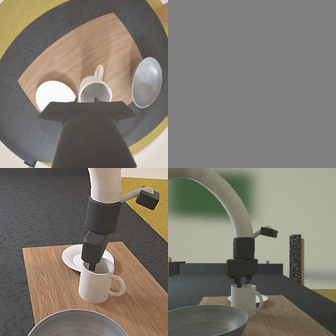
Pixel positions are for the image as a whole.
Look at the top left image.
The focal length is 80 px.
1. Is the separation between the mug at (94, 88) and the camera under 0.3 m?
yes
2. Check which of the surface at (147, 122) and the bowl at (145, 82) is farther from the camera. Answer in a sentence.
The surface at (147, 122) is further.
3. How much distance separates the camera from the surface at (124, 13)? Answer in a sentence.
It's 0.178 m away.
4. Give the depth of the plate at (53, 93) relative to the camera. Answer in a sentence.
The camera is 0.243 m from the plate at (53, 93).
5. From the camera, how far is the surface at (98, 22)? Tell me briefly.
0.193 m.
